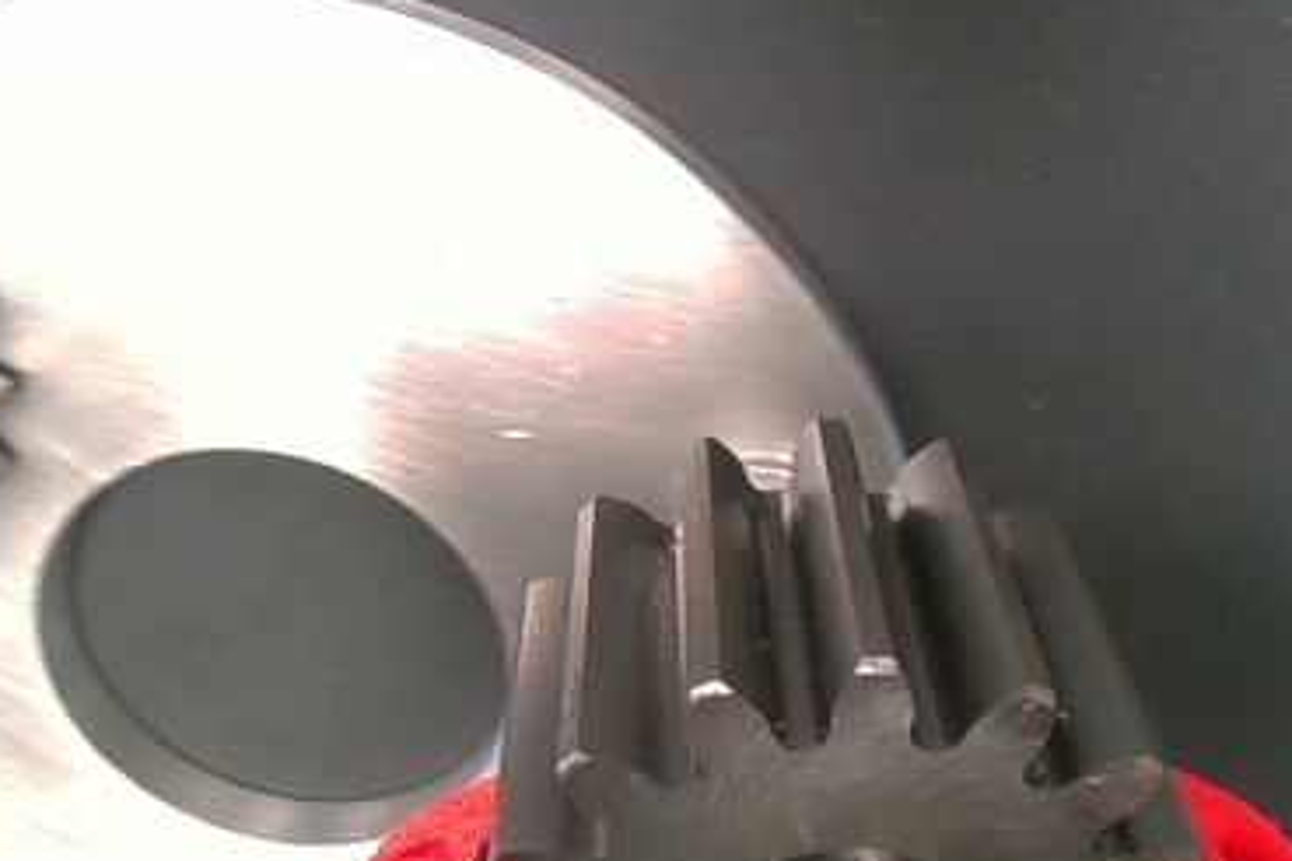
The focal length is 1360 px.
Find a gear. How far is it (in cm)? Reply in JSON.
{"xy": [845, 834], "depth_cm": 7.7}
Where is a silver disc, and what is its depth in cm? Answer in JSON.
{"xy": [271, 218], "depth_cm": 12.0}
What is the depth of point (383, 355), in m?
0.13
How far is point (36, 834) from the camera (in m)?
0.16
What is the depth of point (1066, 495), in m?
0.14
